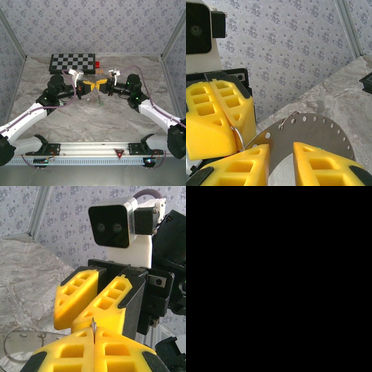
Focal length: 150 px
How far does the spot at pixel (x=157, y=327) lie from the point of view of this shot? Around 69.2 cm
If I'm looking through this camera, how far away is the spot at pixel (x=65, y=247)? Around 80.2 cm
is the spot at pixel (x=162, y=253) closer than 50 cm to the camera Yep
